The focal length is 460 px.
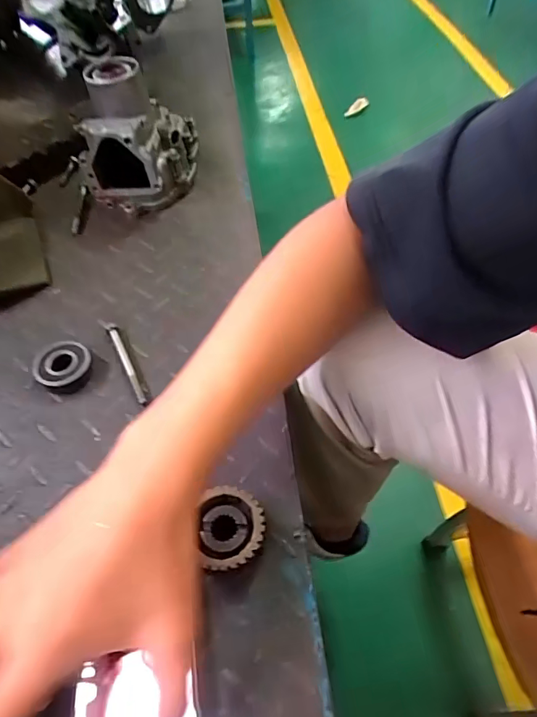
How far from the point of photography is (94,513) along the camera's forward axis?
0.242 metres

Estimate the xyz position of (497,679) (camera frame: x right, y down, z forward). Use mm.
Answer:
(410, 576, 827)

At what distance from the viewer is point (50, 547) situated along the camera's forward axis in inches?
9.64

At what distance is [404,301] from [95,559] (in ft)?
0.815

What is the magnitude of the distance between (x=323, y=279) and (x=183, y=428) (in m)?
0.142

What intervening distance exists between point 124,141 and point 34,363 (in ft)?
0.904

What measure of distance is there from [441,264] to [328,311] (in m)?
0.081

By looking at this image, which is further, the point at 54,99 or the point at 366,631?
the point at 366,631

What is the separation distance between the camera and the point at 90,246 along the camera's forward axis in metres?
0.551

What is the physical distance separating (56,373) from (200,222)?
25.3 cm

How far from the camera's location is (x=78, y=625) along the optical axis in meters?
0.220

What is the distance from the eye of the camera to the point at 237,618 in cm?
30.7

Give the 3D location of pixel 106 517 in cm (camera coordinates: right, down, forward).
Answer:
(-8.4, 8.2, 23.8)

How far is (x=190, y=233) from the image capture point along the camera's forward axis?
1.807 ft

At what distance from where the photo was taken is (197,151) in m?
0.652

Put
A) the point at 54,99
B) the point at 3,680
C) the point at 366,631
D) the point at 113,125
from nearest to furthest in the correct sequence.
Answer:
the point at 3,680
the point at 113,125
the point at 54,99
the point at 366,631

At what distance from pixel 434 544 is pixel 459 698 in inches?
10.28

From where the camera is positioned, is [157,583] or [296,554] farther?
[296,554]

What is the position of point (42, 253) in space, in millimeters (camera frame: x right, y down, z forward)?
(-271, -125, 552)

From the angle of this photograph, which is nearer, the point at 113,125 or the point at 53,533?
the point at 53,533

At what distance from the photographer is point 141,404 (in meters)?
0.416

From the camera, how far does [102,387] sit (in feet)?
1.403

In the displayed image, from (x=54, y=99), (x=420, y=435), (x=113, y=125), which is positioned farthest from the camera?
(x=54, y=99)
